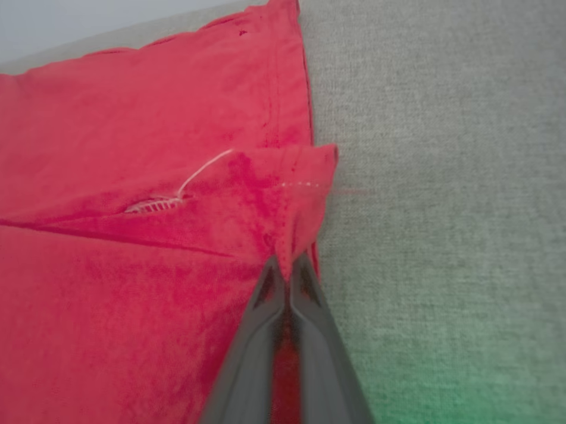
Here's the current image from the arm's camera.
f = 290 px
depth of pixel (447, 79)
Measure in centimeters. Say it as you would aloud. Answer: Thirteen centimetres
At what distance from the camera does pixel (510, 179) appear, in centimeters? Say it as you would aloud. Answer: Eleven centimetres
What is the Euclidean distance between pixel (250, 147) and pixel (119, 94), in centimeters? Say it as you would aloud. Answer: Ten centimetres
Check whether the distance from the camera to pixel (42, 286) exceeds 20 centimetres. Answer: Nope
In this photo, does pixel (496, 227) lie less than 20 centimetres from the point the shot was taken from? Answer: Yep
Tell me which of pixel (119, 94) and pixel (179, 134) is more distant from the lens. Answer: Pixel (119, 94)
